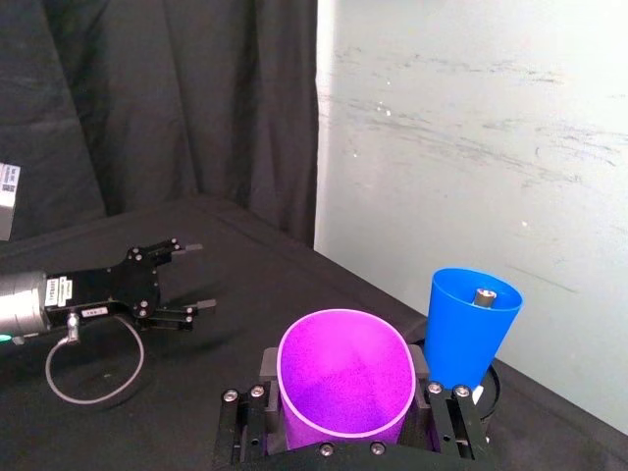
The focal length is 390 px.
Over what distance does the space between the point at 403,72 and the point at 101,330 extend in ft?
2.23

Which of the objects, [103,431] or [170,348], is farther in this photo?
[170,348]

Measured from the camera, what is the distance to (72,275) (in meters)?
0.37

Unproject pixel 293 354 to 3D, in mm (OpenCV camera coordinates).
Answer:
(-8, 49, 160)

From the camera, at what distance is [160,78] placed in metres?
0.73

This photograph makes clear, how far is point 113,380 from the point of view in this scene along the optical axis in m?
0.42

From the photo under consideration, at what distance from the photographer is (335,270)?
2.029 feet

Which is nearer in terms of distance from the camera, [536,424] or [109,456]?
[109,456]

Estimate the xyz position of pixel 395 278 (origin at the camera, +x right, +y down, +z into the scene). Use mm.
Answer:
(203, 103, 949)

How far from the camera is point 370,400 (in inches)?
6.63

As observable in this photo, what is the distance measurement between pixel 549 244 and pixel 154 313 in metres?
0.62

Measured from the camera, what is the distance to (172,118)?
0.77 metres

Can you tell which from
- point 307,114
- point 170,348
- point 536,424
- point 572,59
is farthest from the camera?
point 307,114

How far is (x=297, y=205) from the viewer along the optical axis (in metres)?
0.99

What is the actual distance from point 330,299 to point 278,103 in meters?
0.52

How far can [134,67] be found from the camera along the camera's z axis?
70.1cm

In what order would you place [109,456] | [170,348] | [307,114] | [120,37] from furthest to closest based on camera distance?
1. [307,114]
2. [120,37]
3. [170,348]
4. [109,456]

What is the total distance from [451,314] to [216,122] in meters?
0.71

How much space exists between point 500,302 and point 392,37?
0.63m

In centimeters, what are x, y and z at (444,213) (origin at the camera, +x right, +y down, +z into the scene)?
(26.8, -4.6, 78.6)

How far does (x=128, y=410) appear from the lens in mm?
390

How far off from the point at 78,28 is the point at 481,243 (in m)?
0.80

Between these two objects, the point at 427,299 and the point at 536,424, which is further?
the point at 427,299
